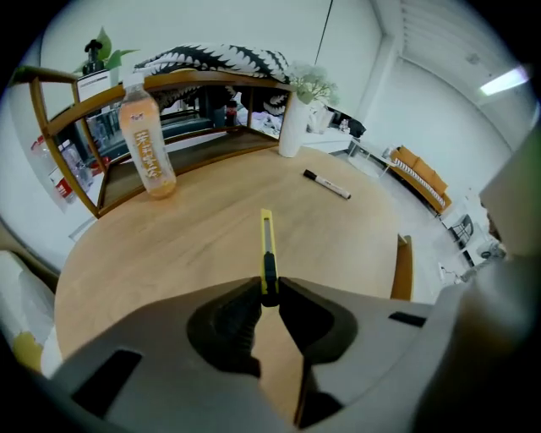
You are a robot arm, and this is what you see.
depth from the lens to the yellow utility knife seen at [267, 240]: 12.7cm
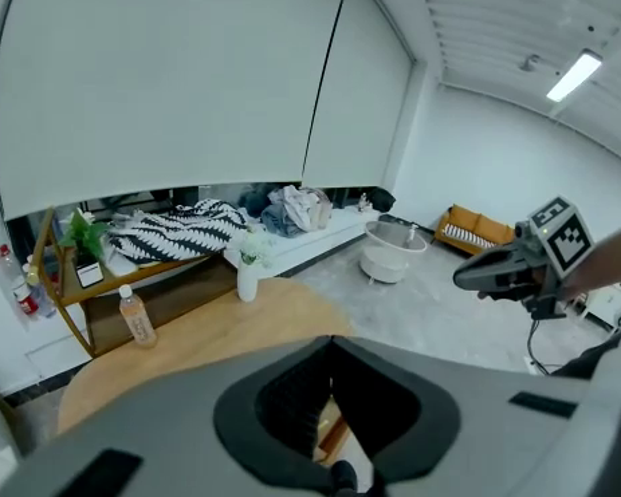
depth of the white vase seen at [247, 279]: 71.5cm
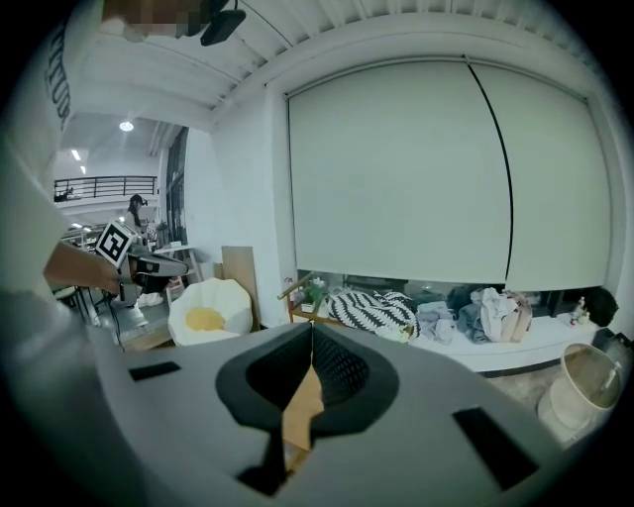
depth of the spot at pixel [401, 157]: 85.5cm
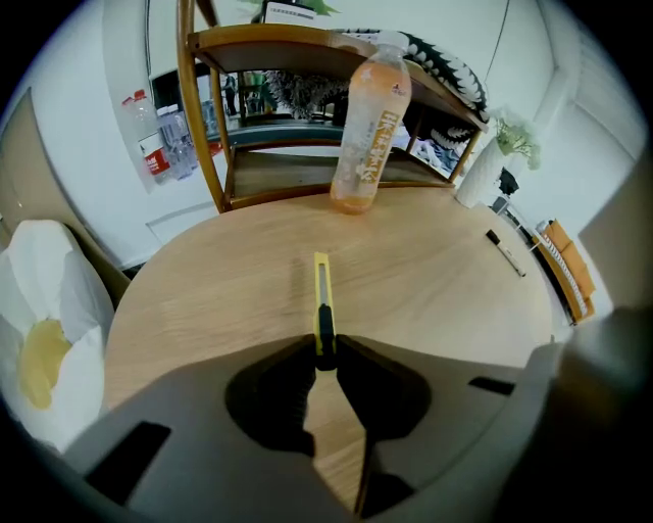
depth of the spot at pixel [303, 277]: 15.2cm
